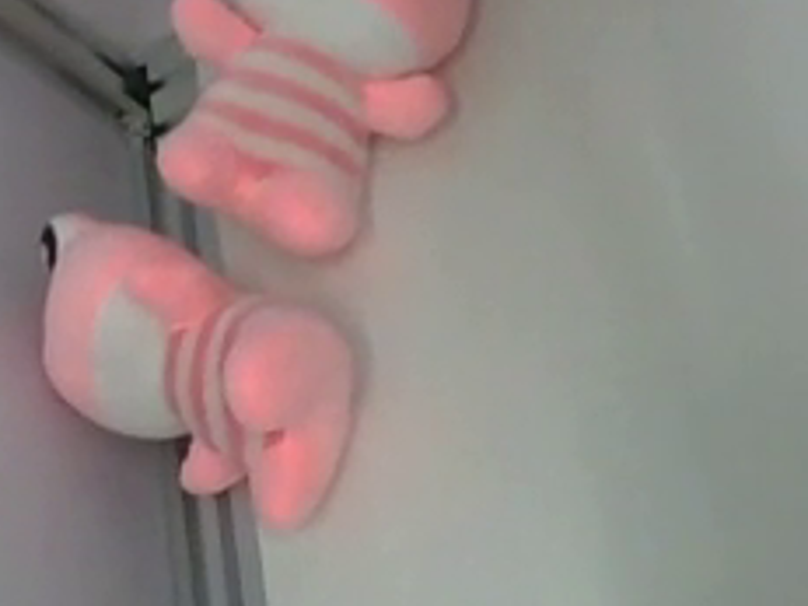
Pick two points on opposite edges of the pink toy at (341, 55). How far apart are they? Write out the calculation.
True span ≈ 13.3 cm
Endpoints: (178, 1), (446, 90)
Apparent span = sqrt((446 - 178)^2 + (90 - 1)^2) = 282 px
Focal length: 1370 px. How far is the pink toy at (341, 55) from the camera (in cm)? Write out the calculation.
Depth = focal length * true span / apparent span = 1370 * 13.3 / 282 = 64.6 cm
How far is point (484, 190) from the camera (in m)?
0.633
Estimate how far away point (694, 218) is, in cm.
57.4
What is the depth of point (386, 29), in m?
0.622
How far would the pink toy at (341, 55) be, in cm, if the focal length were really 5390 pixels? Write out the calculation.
Depth = focal length * true span / apparent span = 5390 * 13.3 / 282 = 254.2 cm
